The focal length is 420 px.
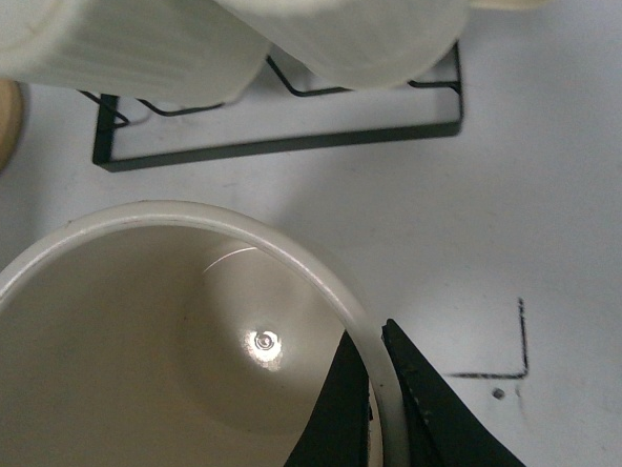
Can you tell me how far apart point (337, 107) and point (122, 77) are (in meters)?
0.13

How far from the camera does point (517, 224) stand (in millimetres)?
202

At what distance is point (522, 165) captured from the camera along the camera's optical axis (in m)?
0.21

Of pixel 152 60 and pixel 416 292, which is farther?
pixel 416 292

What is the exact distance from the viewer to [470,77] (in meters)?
0.23

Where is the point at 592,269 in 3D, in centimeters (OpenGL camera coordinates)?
(13.0, -1.7, -18.9)

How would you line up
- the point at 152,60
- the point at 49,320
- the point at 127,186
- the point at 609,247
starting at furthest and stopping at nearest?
the point at 127,186 > the point at 609,247 > the point at 152,60 > the point at 49,320

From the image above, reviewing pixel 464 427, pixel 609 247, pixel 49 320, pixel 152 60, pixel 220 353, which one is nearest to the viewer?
pixel 464 427

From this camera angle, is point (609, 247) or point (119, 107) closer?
point (609, 247)

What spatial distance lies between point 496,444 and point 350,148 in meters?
0.19

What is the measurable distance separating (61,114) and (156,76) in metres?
0.22

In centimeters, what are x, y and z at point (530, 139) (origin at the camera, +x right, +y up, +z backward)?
(11.2, 4.8, -21.0)

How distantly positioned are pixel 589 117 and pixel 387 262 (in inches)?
4.91

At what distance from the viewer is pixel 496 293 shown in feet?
0.65

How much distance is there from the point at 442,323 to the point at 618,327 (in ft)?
0.25

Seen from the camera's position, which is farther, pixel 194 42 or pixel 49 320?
pixel 194 42

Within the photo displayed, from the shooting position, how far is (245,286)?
15.5 centimetres

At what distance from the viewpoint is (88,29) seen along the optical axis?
0.338ft

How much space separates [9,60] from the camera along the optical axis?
109 millimetres

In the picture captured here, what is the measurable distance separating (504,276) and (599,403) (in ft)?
0.21

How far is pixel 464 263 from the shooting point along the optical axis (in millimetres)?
205

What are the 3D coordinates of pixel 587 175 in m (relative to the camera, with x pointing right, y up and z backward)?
(0.135, 0.028, -0.199)

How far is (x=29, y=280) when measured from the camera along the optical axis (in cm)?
8.2
